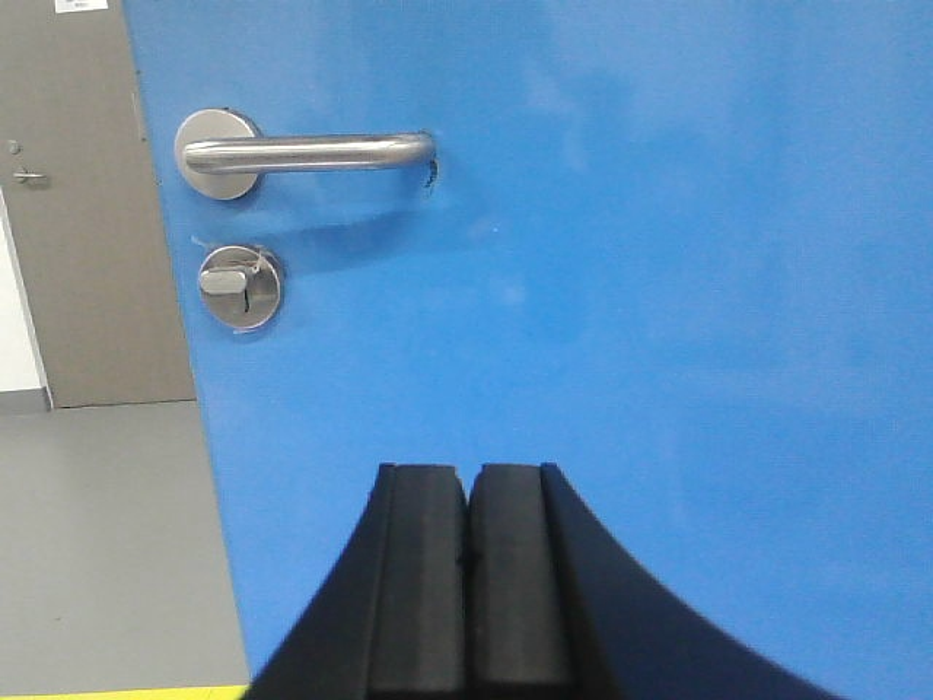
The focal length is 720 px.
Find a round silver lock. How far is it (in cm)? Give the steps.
Pixel: (241, 276)
Opposite edges: (240, 245), (240, 330)
Size in pixels = 330 - 245 = 85 px
Real size ≈ 5.3 cm
Depth = focal length * real size / size in pixels = 720 * 5.3 / 85 = 44.9 cm
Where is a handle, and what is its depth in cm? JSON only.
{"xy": [222, 152], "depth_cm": 37.5}
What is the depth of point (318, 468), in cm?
48.4
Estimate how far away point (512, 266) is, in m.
0.439
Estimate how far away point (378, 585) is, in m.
0.086
